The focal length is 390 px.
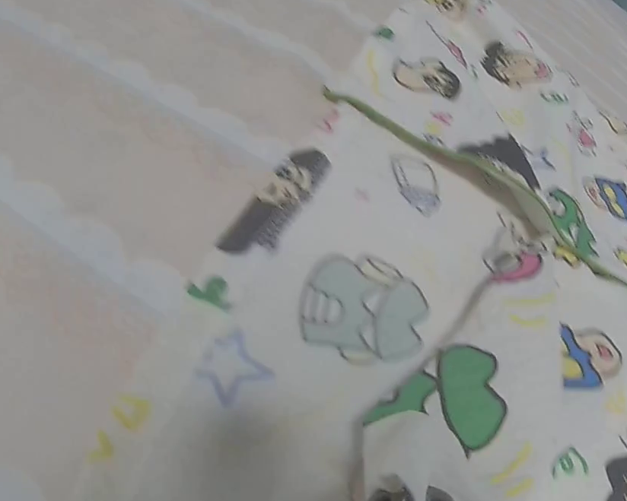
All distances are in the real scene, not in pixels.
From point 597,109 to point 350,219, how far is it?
0.972 feet

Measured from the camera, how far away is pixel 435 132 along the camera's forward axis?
19.8cm

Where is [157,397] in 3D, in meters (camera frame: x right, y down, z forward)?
(-0.046, 0.040, 0.108)

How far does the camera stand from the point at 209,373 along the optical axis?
0.374ft

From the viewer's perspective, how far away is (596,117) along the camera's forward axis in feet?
0.922

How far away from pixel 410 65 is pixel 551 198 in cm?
11.9

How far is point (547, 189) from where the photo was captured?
0.204 m

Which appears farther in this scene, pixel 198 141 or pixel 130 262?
pixel 198 141

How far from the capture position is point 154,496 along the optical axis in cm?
9.3

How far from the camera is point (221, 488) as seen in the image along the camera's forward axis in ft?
0.320

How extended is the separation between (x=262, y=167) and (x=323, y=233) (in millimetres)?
41

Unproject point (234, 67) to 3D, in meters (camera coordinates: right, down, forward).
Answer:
(-0.043, -0.094, 0.200)

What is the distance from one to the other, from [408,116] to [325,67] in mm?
57

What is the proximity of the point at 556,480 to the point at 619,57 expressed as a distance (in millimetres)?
650

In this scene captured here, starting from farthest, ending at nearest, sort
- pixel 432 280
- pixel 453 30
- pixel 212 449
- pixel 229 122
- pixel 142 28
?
pixel 453 30 > pixel 142 28 > pixel 229 122 > pixel 432 280 > pixel 212 449

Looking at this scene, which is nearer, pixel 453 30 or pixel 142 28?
pixel 142 28

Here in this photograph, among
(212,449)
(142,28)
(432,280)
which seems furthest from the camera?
(142,28)

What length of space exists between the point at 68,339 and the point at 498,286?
0.149 m

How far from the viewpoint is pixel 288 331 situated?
125 mm

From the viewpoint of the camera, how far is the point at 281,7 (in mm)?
243

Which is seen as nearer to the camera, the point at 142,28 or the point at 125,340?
the point at 125,340

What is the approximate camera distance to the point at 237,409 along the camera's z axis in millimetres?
110

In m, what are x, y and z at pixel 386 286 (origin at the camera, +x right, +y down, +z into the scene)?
(0.027, 0.013, 0.142)
